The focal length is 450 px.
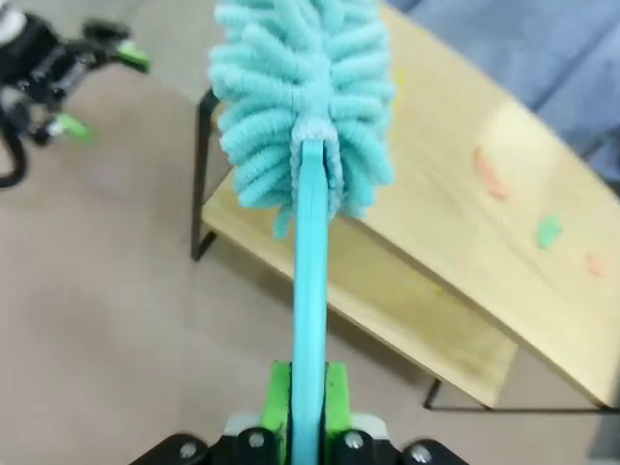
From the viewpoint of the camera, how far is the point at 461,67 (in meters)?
0.359

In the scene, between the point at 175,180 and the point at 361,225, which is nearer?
the point at 361,225

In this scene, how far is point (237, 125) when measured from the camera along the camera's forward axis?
0.134 m

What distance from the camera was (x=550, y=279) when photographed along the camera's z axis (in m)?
0.314

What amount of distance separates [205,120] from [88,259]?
376 millimetres

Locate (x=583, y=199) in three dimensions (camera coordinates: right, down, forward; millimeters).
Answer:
(252, -33, 356)

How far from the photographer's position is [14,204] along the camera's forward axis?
0.542m

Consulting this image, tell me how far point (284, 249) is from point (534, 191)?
24.8cm

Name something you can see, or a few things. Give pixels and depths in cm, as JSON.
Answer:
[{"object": "fluffy teal microfibre duster", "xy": [305, 86], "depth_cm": 12.7}]

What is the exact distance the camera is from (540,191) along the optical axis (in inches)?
13.35

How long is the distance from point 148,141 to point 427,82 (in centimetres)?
44.0

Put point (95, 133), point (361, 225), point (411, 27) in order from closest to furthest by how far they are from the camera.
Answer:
point (361, 225) → point (411, 27) → point (95, 133)

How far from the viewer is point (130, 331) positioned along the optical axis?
1.763ft

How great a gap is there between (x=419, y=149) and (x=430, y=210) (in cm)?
4.7

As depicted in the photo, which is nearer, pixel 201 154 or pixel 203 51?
pixel 201 154

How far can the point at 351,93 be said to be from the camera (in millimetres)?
135

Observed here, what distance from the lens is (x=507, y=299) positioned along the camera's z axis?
29.7cm

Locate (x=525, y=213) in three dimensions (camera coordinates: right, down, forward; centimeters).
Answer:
(17.2, -1.6, 32.6)
